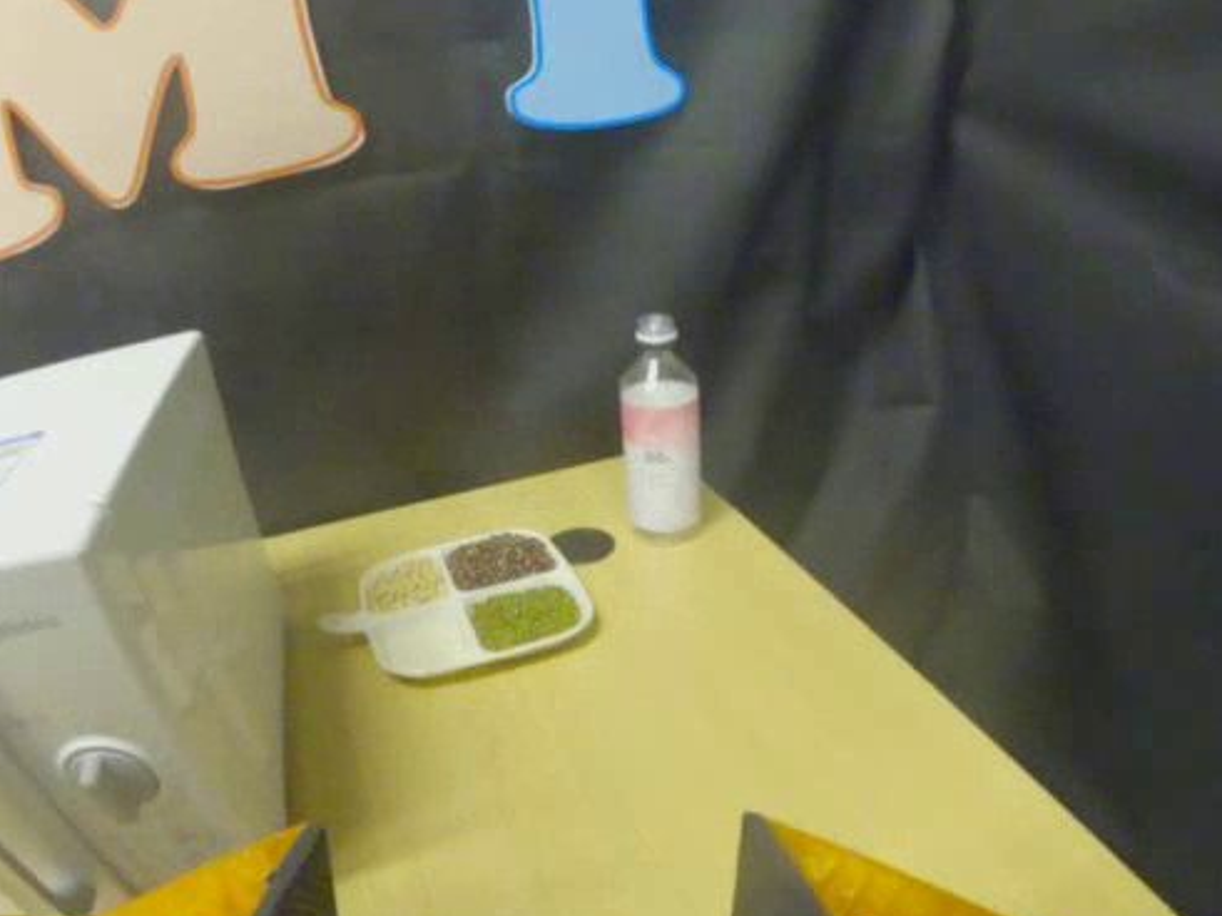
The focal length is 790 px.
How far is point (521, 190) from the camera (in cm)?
59.8
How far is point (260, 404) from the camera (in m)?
0.637
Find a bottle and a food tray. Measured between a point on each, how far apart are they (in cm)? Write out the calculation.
Bottle: at (665, 399), depth: about 56.0 cm
Food tray: at (431, 593), depth: about 58.4 cm
Offset in the image plane: about 23.5 cm
Depth offset = 58.4 - 56.0 = 2.4 cm
Straight-line distance = sqrt(offset in the image plane^2 + depth offset^2) = sqrt(23.5^2 + 2.4^2) = 23.6 cm
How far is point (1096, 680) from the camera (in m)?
0.673
